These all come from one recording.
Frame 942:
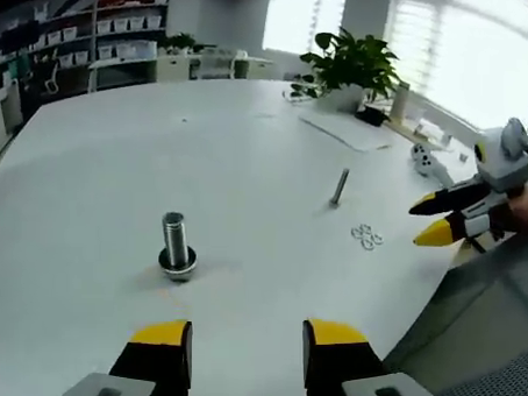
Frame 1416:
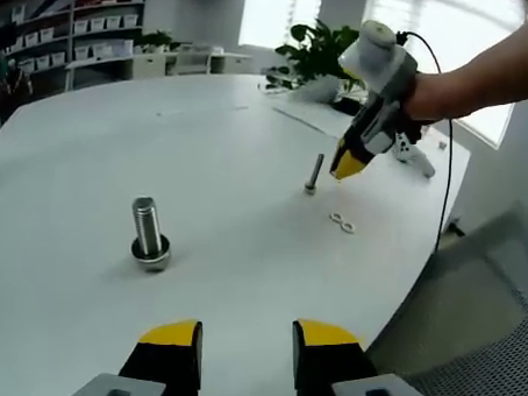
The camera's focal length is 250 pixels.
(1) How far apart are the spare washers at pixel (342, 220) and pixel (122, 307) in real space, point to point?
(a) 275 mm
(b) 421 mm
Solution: (a) 275 mm
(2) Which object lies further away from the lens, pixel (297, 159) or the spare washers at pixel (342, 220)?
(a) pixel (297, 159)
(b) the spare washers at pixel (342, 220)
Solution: (a) pixel (297, 159)
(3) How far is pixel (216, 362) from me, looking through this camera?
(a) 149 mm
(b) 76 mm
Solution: (a) 149 mm
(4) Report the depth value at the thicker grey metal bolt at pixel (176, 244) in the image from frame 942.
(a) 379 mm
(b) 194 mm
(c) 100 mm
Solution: (b) 194 mm
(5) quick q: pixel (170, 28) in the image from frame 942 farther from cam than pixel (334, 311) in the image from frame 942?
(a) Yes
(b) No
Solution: (a) Yes
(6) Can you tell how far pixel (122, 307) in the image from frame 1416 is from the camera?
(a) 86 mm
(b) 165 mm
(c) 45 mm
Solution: (b) 165 mm
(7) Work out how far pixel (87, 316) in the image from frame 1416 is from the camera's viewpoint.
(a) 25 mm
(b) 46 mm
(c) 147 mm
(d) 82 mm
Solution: (c) 147 mm
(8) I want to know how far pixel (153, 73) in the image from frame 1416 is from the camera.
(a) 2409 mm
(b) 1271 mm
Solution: (a) 2409 mm
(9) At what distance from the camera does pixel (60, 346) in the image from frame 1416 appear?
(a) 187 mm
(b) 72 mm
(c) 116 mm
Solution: (c) 116 mm
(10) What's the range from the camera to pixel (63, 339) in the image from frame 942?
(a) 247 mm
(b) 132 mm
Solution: (b) 132 mm
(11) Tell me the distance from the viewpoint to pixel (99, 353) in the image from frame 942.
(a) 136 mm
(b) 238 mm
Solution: (a) 136 mm
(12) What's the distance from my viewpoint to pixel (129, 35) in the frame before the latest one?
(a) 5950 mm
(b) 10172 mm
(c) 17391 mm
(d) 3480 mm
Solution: (d) 3480 mm
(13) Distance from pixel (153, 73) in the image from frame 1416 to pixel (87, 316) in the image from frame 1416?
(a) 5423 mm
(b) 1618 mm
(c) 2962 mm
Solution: (c) 2962 mm
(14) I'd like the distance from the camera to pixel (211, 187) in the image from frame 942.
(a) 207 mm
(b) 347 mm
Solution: (b) 347 mm
